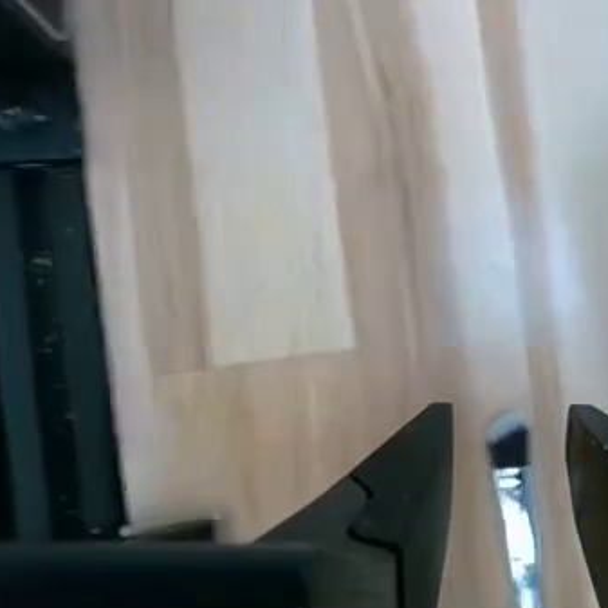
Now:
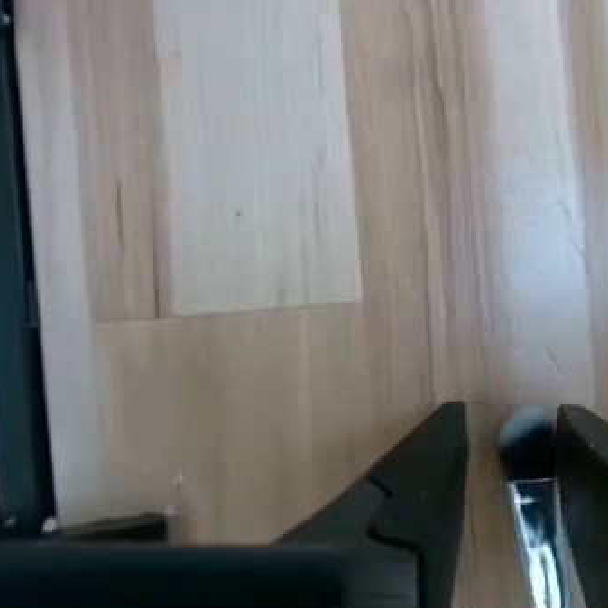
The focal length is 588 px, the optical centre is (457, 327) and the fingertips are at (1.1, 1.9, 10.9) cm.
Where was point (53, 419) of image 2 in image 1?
[124, 452]
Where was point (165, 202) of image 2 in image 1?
[203, 281]
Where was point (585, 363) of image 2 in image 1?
[525, 388]
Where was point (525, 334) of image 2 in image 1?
[478, 366]
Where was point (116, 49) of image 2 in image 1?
[159, 167]
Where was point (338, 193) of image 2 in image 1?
[332, 268]
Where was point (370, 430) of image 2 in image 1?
[362, 444]
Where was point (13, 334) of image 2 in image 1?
[92, 390]
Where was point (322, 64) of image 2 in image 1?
[315, 173]
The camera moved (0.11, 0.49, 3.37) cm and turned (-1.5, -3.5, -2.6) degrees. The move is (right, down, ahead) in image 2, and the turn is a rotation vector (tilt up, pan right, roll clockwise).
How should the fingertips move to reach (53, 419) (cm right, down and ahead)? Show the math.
Same point in image 1: (124, 452)
Lens distortion: small
Corrected for the turn = (124, 452) rotated by (1.5, 3.5, 2.6) degrees = (167, 418)
Parallax in x = 167 − 53 = 114 px
Pixels from centre = 167 − 457 = -290 px
Depth = (focal length × move right − pixels from centre × move ahead) ÷ parallax = (588 × 0.11 − (-290) × 3.37) ÷ 114 = (64.68 − (-977.3)) ÷ 114 = 1041.98 ÷ 114 = 9.1 cm
Right of the camera = (x − centre x) × depth ÷ focal length = (53 − 457) × 9.1 ÷ 588 = -6.3 cm
Down from the camera = (y − centre y) × depth ÷ focal length = (419 − 327) × 9.1 ÷ 588 = 1.4 cm
Offset = (right, down, depth) − fingertips = (-6.3, 1.4, 9.1) − (1.1, 1.9, 10.9) = (-7.4, -0.5, -1.8) cm
Between the fingers? no
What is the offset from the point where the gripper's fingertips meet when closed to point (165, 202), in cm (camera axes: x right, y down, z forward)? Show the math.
Same point in image 1: (203, 281)
Lens distortion: small
Corrected for the turn = (203, 281) rotated by (1.5, 3.5, 2.6) degrees = (247, 256)
Parallax in x = 247 − 165 = 82 px
Pixels from centre = 247 − 457 = -210 px
Depth = (focal length × move right − pixels from centre × move ahead) ÷ parallax = (588 × 0.11 − (-210) × 3.37) ÷ 82 = (64.68 − (-707.7)) ÷ 82 = 772.38 ÷ 82 = 9.4 cm
Right of the camera = (x − centre x) × depth ÷ focal length = (165 − 457) × 9.4 ÷ 588 = -4.7 cm
Down from the camera = (y − centre y) × depth ÷ focal length = (202 − 327) × 9.4 ÷ 588 = -2.0 cm
Offset = (right, down, depth) − fingertips = (-4.7, -2.0, 9.4) − (1.1, 1.9, 10.9) = (-5.8, -3.9, -1.5) cm
Between the fingers? no
